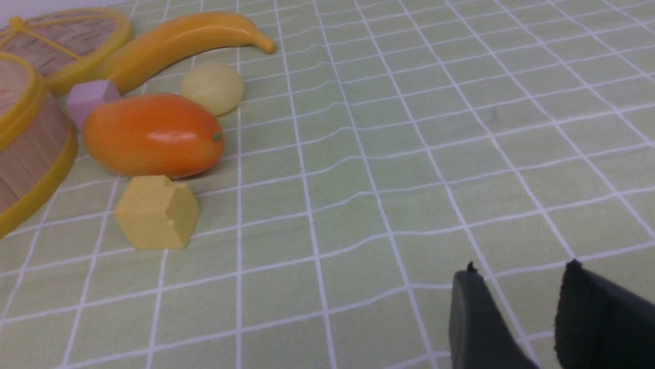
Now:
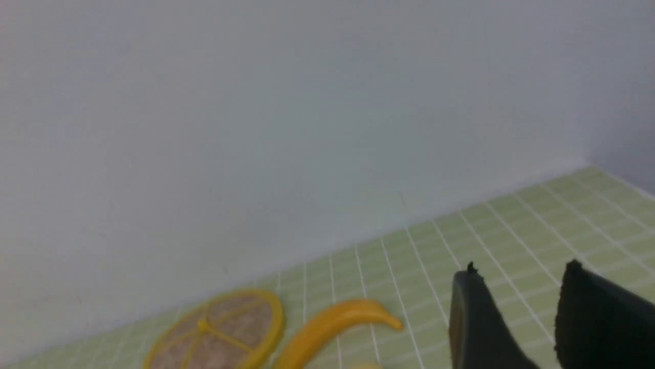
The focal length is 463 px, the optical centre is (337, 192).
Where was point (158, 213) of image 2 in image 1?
out of view
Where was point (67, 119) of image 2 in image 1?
out of view
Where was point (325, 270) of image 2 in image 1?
[195, 1]
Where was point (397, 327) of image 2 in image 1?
[268, 49]
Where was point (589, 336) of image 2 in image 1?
on the gripper
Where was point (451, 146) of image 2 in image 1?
out of view
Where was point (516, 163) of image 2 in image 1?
out of view
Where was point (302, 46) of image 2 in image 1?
out of view
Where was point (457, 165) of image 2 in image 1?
out of view
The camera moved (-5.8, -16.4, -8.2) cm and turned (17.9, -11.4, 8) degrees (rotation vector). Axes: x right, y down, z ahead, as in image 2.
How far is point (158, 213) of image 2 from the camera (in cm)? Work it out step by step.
Match in image 1: out of view, so can't triangulate
Depth by eye ≈ 77.9 cm
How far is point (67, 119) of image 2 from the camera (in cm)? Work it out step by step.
Match in image 1: out of view, so can't triangulate
Depth by eye ≈ 69.1 cm
